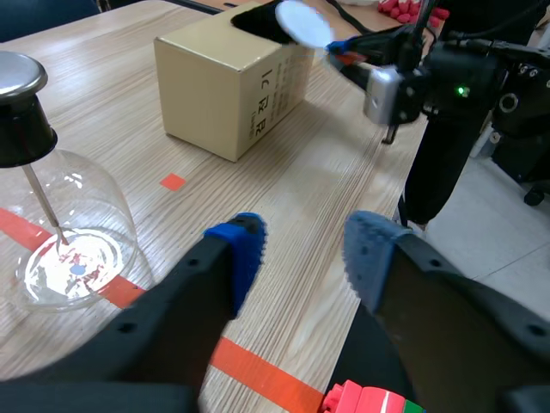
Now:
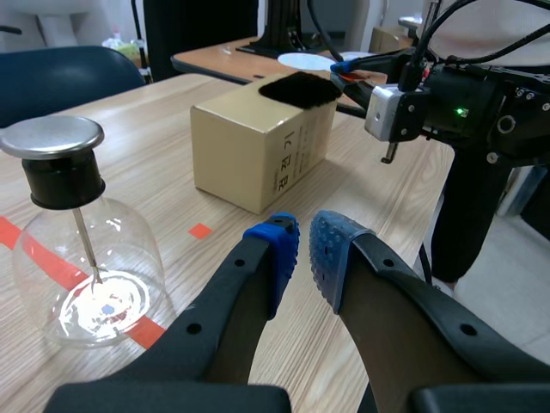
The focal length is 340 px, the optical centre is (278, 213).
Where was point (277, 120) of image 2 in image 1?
[253, 55]
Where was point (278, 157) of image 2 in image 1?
[255, 98]
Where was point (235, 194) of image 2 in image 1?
[210, 140]
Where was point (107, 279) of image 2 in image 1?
[74, 237]
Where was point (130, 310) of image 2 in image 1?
[102, 269]
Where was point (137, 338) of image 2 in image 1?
[111, 299]
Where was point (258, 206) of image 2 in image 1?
[234, 154]
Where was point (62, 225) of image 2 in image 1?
[13, 183]
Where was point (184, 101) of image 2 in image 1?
[147, 32]
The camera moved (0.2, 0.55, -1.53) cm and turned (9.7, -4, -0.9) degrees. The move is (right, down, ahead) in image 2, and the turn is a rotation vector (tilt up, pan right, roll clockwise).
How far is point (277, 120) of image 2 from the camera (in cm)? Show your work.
Same point in image 1: (253, 55)
Lens distortion: small
Corrected for the turn = (253, 55) rotated by (-9.7, 4, 0.9) degrees = (280, 121)
Shift in x = 280 - 277 = 3 px, too small to triangulate
Depth by eye ≈ 32.8 cm
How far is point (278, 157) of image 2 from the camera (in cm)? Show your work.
Same point in image 1: (255, 98)
Lens distortion: small
Corrected for the turn = (255, 98) rotated by (-9.7, 4, 0.9) degrees = (281, 159)
Shift in x = 281 - 278 = 3 px, too small to triangulate
Depth by eye ≈ 34.9 cm
